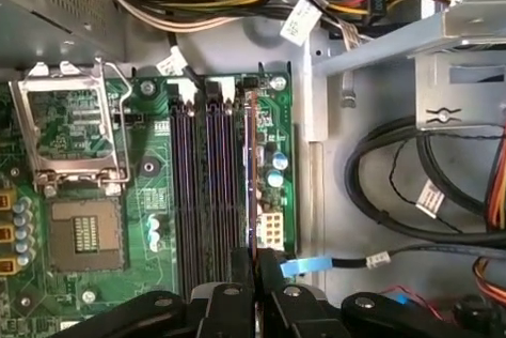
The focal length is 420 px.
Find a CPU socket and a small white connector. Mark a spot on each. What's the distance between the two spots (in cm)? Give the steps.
CPU socket: pixel (82, 231), depth ≈ 23.8 cm
Small white connector: pixel (268, 229), depth ≈ 23.2 cm
Difference across the image ≈ 10.4 cm
Depth difference = 23.8 − 23.2 = 0.6 cm
Distance = √(difference across the image² + depth difference²) = √(10.4² + 0.6²) = 10.4 cm
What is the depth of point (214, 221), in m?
0.235
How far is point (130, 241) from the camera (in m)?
0.240
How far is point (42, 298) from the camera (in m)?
0.242
